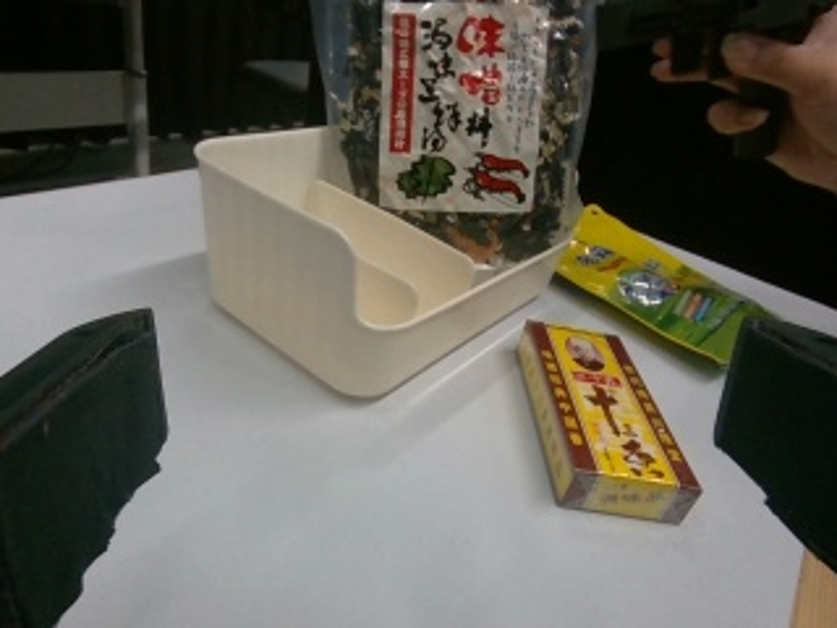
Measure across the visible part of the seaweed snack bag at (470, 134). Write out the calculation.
Physical size: about 15.3 cm
Opposite edges: (341, 134), (581, 134)
Apparent size = 581 - 341 = 240 px
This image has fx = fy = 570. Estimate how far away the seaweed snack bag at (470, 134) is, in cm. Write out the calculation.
Depth = focal length * physical size / apparent size = 570 * 15.3 / 240 = 36.3 cm
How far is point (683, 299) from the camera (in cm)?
39.4
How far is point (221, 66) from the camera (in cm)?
235.2
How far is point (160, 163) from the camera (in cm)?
215.8
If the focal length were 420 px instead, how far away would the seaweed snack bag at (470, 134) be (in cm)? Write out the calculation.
Depth = focal length * physical size / apparent size = 420 * 15.3 / 240 = 26.8 cm
